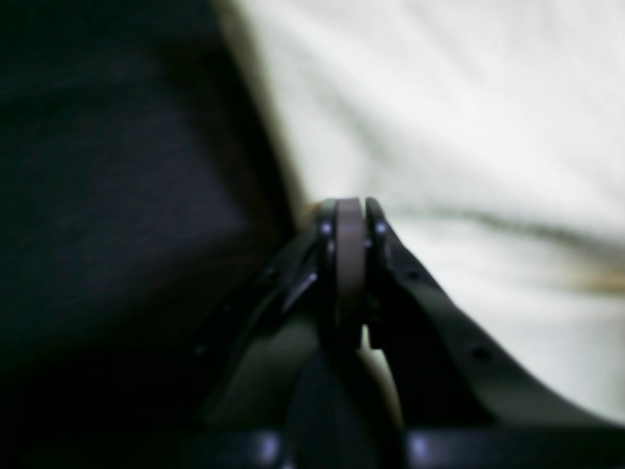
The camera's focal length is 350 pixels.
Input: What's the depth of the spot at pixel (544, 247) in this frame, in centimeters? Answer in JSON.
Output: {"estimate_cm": 16.0}
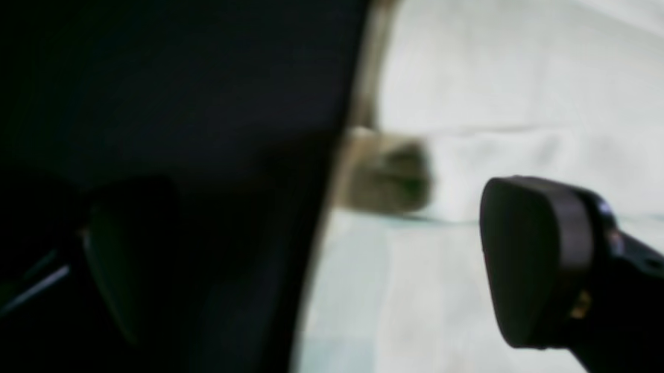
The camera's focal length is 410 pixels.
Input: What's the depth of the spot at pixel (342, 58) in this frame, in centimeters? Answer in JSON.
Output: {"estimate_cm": 17.1}
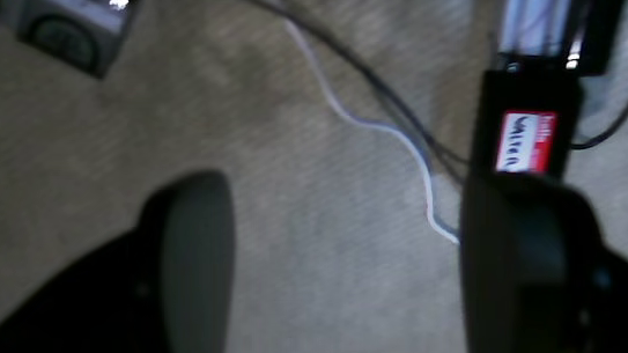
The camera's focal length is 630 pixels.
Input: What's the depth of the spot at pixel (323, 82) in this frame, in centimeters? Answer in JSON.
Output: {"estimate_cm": 63.6}
